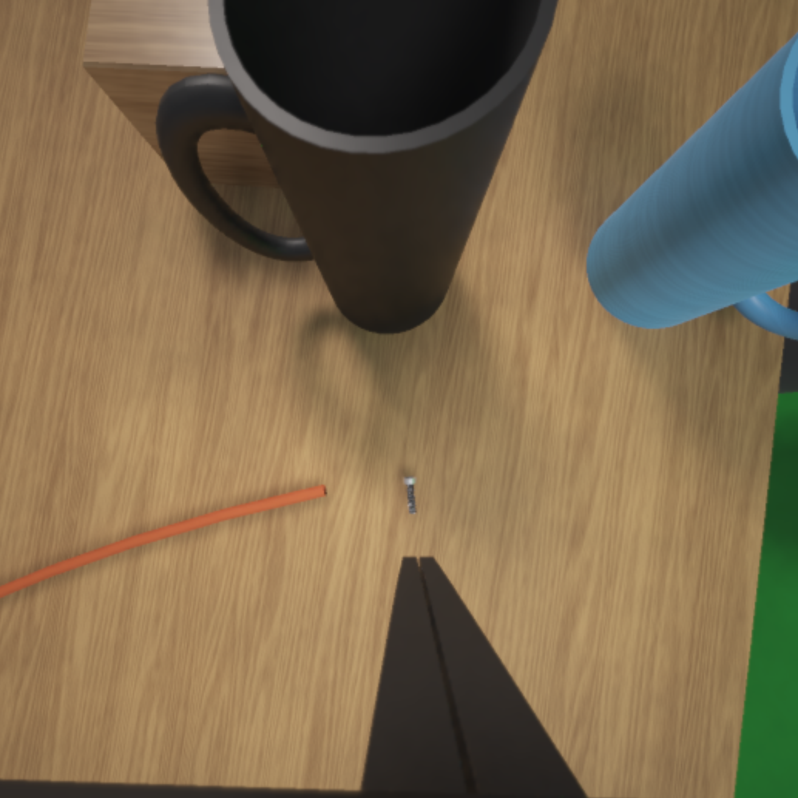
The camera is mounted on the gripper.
Would the gripper have to move left or right to meet the block?
Answer:
Left
How far is the mug at pixel <720, 213> from me, looking through this camera?
Answer:
99 millimetres
Looking at the fingertips, which is closer: the bolt or the mug at pixel <368, 87>?
Answer:
The bolt
